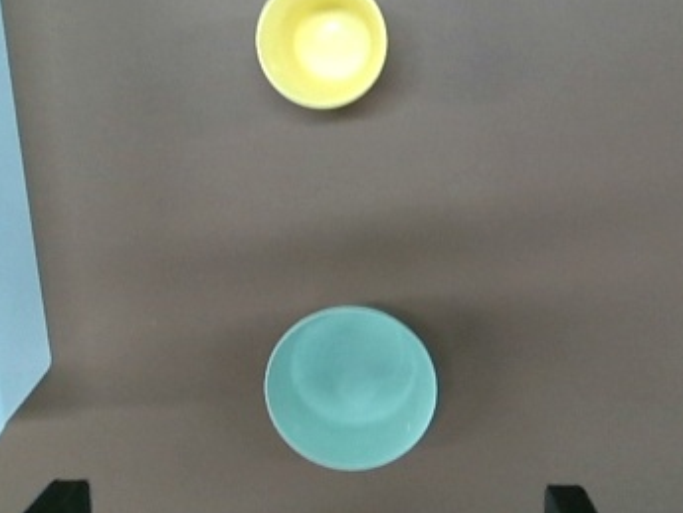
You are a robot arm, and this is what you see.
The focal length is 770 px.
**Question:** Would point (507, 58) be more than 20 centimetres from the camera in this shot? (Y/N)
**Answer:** Y

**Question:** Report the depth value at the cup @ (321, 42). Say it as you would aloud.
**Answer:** Fifty-two centimetres

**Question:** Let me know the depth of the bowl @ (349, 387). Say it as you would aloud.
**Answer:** Fifty-nine centimetres

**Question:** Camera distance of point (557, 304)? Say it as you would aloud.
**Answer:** Fifty-six centimetres

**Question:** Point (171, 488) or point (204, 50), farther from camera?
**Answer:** Point (171, 488)

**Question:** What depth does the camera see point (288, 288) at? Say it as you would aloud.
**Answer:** Fifty-seven centimetres

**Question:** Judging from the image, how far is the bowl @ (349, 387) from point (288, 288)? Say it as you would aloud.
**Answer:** Nine centimetres

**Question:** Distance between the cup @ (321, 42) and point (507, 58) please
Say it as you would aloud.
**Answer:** Thirteen centimetres

